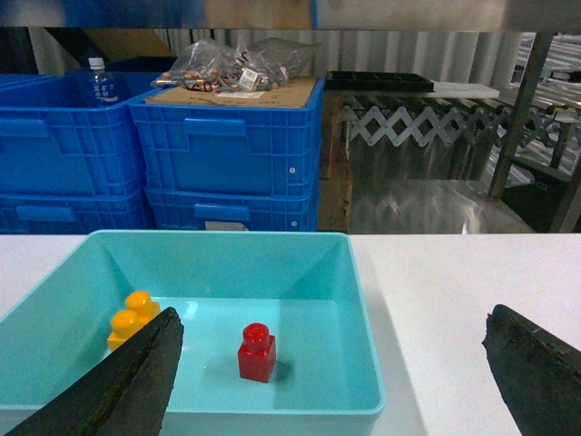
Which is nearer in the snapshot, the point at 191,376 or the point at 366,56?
the point at 191,376

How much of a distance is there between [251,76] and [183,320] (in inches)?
22.09

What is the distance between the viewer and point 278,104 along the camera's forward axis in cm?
68.1

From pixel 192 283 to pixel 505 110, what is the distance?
60.28 inches

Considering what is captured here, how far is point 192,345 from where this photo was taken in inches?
16.14

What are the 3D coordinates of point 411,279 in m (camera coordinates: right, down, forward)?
(0.169, 0.076, 0.529)

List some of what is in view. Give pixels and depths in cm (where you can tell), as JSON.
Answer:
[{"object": "blue box", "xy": [227, 238]}, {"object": "rack", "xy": [524, 109], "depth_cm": 122.3}, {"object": "red block", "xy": [257, 352], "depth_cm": 35.5}, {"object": "yellow-orange two-stud brick", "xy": [134, 314], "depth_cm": 37.5}]

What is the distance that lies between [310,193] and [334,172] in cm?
45.7

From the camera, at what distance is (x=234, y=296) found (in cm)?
48.0

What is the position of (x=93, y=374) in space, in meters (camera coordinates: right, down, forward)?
(-0.040, 0.029, 0.072)

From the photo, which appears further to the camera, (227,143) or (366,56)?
(366,56)

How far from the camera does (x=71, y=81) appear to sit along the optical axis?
36.63 inches

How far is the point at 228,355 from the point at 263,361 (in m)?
0.064

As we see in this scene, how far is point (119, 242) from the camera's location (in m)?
0.445

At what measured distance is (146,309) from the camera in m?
0.392

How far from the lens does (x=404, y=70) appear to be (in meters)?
2.009

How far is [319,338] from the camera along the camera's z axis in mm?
423

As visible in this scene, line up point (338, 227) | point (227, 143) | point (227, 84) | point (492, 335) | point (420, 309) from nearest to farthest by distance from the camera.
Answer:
point (492, 335) → point (420, 309) → point (227, 143) → point (227, 84) → point (338, 227)
